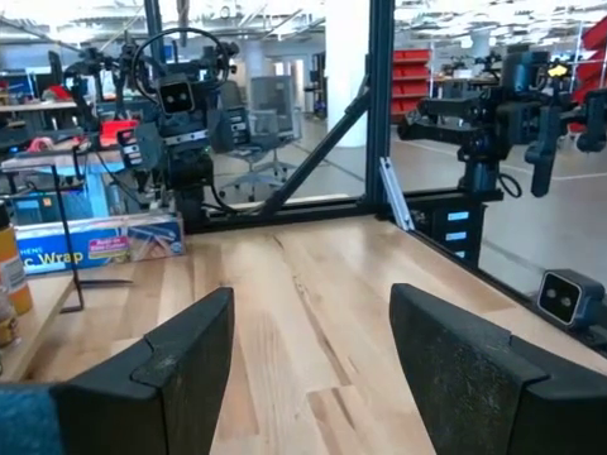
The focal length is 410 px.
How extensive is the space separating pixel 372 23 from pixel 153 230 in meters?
0.499

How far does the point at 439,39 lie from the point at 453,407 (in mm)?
4987

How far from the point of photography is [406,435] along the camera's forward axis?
303 millimetres

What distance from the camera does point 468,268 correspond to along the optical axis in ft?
1.874

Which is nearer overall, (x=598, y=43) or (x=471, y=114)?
(x=471, y=114)

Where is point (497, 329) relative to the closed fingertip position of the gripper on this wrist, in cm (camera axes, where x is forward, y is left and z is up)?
(-3.1, -3.4, 0.1)

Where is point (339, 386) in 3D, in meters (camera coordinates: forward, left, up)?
(0.354, -0.030, -0.137)

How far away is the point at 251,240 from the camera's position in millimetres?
697

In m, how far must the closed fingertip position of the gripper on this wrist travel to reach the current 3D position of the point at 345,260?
0.501

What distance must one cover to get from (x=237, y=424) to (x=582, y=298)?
0.338 m

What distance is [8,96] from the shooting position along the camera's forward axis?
3.875 m

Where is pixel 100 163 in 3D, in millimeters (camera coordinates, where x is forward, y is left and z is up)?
(1951, 1003, 315)

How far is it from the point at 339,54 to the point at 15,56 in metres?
3.346

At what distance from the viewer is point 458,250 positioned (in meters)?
0.890

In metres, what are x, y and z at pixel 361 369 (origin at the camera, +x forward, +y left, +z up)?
(0.374, -0.051, -0.129)

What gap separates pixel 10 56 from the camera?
4.017 metres

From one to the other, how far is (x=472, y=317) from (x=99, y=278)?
1.916 feet

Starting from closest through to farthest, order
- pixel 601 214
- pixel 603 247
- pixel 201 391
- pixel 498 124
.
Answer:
pixel 201 391, pixel 498 124, pixel 603 247, pixel 601 214

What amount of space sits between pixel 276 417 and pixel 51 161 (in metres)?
2.054

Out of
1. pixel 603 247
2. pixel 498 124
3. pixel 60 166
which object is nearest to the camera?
pixel 498 124

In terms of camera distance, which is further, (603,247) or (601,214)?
(601,214)

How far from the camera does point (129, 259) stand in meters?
0.620

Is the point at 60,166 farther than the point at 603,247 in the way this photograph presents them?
No

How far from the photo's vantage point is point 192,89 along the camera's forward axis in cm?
56.3

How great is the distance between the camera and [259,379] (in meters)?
0.361

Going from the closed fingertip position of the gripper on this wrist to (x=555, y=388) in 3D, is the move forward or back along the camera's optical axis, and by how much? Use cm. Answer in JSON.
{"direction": "back", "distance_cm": 5.2}

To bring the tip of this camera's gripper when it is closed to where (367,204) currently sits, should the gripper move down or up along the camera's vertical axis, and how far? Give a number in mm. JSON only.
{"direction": "up", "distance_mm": 66}
